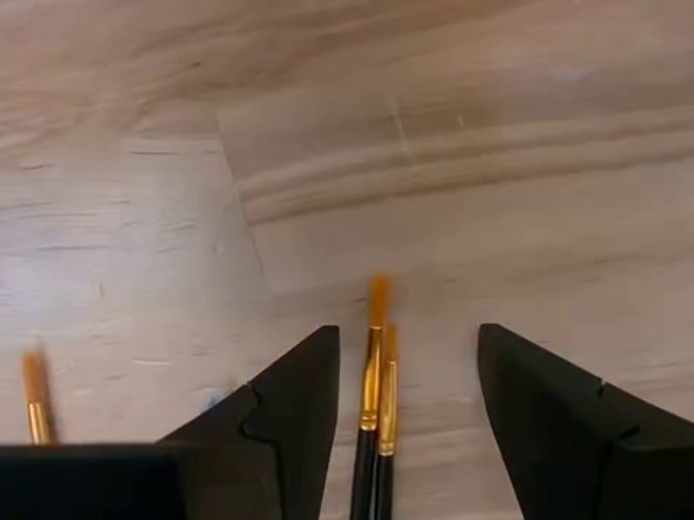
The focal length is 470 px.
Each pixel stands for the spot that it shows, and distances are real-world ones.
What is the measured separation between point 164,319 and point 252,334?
0.89 inches

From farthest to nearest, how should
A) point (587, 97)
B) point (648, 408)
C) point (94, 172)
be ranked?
point (94, 172) → point (587, 97) → point (648, 408)

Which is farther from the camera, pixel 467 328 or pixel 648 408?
pixel 467 328

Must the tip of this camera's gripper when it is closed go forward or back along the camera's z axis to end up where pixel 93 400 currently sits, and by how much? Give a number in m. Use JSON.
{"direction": "forward", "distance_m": 0.021}

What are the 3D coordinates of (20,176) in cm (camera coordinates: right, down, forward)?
(-7.7, -2.0, 11.3)

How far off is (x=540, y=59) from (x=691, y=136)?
34 millimetres

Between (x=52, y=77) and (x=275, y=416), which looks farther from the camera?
(x=52, y=77)

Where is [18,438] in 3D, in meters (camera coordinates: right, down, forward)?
(-0.093, 0.051, 0.137)

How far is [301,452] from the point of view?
0.070m

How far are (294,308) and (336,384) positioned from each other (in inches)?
0.95

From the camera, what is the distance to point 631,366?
0.339 feet

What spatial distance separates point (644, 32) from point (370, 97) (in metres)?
0.053

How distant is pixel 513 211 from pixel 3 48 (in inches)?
4.58

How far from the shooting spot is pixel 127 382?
0.126 m

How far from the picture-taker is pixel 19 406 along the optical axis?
0.438ft

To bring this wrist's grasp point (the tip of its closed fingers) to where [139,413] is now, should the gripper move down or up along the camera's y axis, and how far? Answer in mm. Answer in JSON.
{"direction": "down", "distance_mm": 23}

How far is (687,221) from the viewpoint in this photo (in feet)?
0.305

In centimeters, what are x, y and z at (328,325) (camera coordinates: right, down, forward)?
(-0.4, 1.5, 10.7)

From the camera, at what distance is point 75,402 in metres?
0.130

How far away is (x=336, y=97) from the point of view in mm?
97

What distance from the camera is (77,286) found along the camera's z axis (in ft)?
0.392

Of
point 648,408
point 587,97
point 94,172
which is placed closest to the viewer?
point 648,408

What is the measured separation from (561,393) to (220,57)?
0.297 feet

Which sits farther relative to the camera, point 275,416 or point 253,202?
point 253,202

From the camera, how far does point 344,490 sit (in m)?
0.124

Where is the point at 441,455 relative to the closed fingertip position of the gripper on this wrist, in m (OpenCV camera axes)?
(0.007, 0.031, 0.009)

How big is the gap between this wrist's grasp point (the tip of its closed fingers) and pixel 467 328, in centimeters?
1.2
